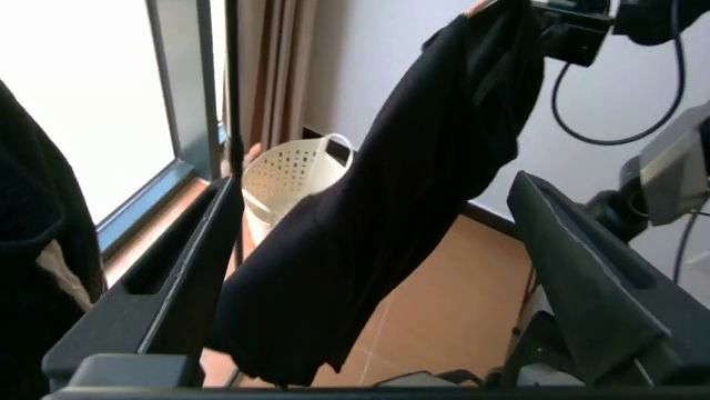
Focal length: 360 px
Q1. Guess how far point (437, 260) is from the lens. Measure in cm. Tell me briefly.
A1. Along the camera's viewing axis, point (437, 260) is 153.7 centimetres out.

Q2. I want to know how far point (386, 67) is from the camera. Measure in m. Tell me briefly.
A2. Point (386, 67) lies at roughly 1.391 metres from the camera.

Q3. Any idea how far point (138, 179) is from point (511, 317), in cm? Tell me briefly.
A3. A string stretched from point (138, 179) to point (511, 317) would measure 155.9 centimetres.

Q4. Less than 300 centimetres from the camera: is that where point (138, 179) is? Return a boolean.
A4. true

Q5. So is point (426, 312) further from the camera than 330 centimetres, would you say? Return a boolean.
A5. false

